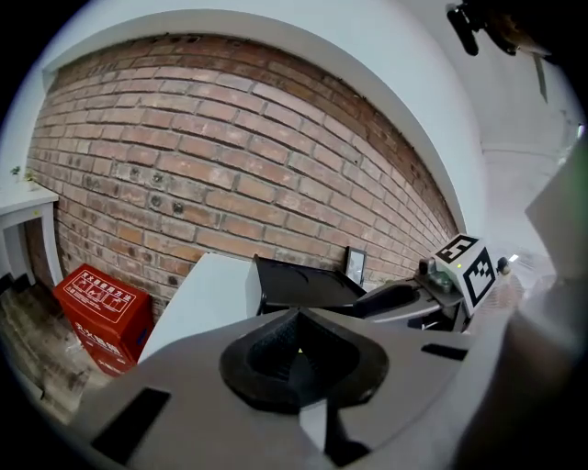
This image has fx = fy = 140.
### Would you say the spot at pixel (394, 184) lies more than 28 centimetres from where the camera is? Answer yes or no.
yes

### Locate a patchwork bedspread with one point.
not in this picture

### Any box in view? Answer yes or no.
yes

